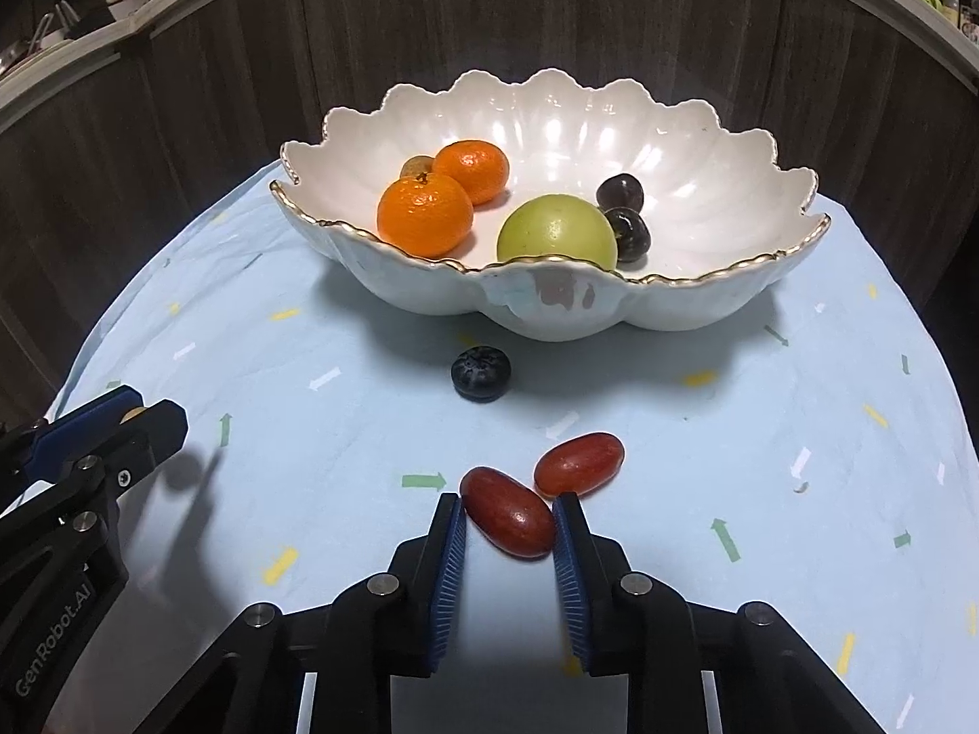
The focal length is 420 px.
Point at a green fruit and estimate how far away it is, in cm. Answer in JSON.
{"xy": [555, 222], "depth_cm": 14.2}
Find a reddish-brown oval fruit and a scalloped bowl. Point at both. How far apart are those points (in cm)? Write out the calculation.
Reddish-brown oval fruit: at (513, 518), depth ≈ 11.2 cm
Scalloped bowl: at (728, 222), depth ≈ 20.4 cm
Difference in the image plane ≈ 18.5 cm
Depth difference = 20.4 - 11.2 = 9.2 cm
Straight-line distance = sqrt(difference in the image plane^2 + depth difference^2) = sqrt(18.5^2 + 9.2^2) = 20.7 cm
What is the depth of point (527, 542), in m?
0.111
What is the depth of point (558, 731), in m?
0.086
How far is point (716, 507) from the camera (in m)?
0.126
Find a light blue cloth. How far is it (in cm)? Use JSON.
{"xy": [325, 393], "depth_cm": 15.6}
